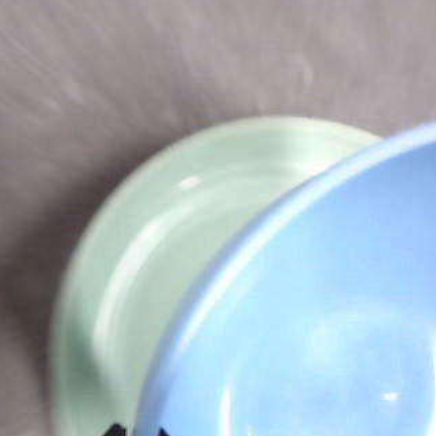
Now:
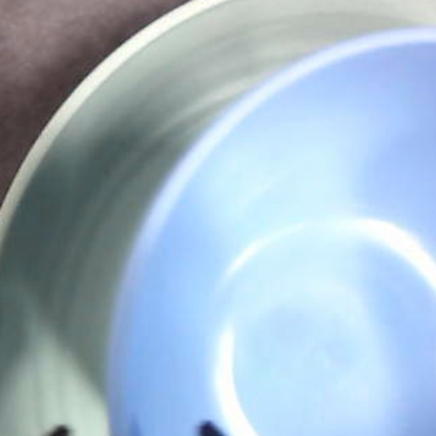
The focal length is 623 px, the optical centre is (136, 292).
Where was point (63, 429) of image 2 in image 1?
on the gripper
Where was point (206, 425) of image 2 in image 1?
on the gripper
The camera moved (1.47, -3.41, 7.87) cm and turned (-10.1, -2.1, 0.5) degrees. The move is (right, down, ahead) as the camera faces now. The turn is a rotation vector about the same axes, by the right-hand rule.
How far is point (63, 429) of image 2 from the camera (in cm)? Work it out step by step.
In image 1: it moves with the camera, so can't triangulate
Estimated depth ~ 11.9 cm
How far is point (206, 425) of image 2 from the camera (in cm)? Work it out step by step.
In image 1: it moves with the camera, so can't triangulate
Estimated depth ~ 11.9 cm
